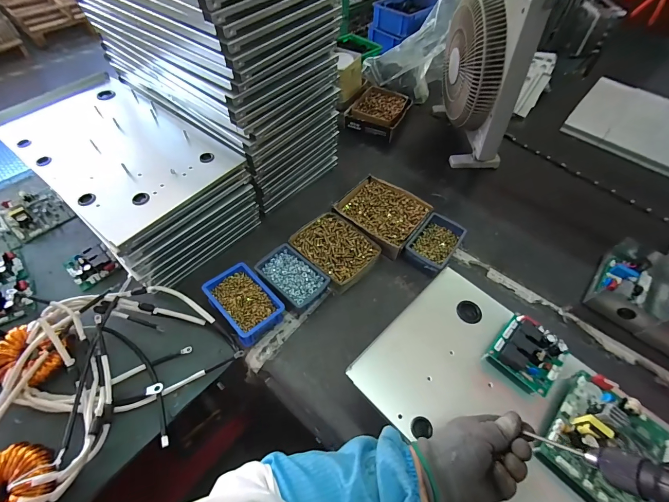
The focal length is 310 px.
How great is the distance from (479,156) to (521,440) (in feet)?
2.761

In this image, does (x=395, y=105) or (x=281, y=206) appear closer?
(x=281, y=206)

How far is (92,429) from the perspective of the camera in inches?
19.44

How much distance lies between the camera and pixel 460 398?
483 millimetres

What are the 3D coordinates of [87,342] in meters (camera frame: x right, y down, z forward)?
(-0.448, 0.166, 0.570)

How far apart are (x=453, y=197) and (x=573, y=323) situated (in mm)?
421

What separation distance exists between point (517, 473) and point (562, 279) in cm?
58.3

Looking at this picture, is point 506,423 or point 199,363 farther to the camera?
point 199,363

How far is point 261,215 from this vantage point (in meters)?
0.794

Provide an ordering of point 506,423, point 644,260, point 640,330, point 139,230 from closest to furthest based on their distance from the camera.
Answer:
1. point 506,423
2. point 139,230
3. point 640,330
4. point 644,260

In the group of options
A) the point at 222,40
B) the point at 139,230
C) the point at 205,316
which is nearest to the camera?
the point at 222,40

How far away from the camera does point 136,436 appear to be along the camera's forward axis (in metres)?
0.526

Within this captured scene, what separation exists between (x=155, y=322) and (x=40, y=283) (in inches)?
11.80

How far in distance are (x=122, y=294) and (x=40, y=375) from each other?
174 millimetres

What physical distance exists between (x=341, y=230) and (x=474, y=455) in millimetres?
529

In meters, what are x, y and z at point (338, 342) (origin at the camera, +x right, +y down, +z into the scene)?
(0.008, 0.179, 0.614)

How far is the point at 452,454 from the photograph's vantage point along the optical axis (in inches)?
13.18

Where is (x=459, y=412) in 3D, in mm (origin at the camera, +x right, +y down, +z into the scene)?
(189, 244, 476)

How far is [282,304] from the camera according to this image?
0.624 meters

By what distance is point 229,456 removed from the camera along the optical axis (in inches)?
41.52

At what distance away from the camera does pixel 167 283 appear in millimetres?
656

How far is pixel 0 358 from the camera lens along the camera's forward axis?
54.2cm
